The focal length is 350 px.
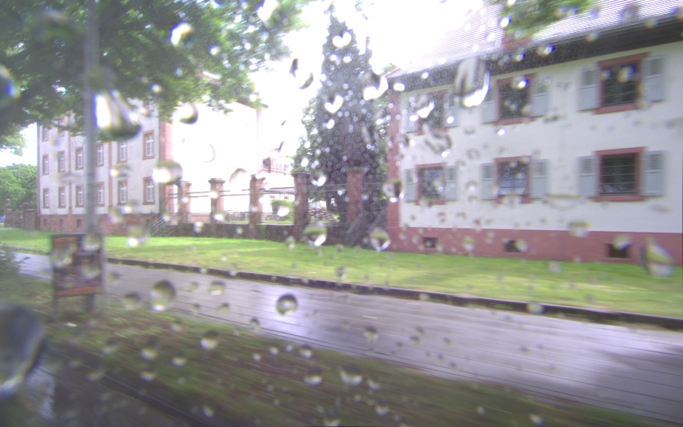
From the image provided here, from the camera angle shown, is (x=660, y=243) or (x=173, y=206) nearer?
(x=660, y=243)

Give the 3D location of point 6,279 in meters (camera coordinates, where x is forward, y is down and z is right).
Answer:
(7.67, 1.25, -7.37)

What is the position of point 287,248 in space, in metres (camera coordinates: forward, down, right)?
(14.22, 1.13, -2.23)

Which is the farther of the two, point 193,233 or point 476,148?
point 193,233

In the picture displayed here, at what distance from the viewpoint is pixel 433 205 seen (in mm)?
14923

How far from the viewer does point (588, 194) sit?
12017 millimetres

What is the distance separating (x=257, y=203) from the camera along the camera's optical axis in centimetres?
2033

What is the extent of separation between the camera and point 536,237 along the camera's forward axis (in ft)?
42.1

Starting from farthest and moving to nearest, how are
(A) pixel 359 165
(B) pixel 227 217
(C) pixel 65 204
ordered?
(C) pixel 65 204 → (B) pixel 227 217 → (A) pixel 359 165

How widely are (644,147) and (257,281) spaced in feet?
41.5

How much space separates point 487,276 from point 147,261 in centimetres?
941

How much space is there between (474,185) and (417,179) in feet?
7.78

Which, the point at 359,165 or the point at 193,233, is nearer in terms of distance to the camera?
the point at 359,165

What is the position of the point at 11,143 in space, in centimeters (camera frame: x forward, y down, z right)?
(1929, -405, -1824)

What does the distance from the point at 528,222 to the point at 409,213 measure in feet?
15.5

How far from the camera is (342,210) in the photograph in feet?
61.0

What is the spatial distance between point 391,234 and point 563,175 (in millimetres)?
6943

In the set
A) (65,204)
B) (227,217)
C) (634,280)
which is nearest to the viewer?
(634,280)

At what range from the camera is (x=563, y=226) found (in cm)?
1245

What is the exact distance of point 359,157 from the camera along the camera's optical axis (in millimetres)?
17422

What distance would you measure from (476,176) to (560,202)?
3.03 metres

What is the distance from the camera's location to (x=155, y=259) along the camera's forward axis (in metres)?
10.6

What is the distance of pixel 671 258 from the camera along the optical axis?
10867 millimetres
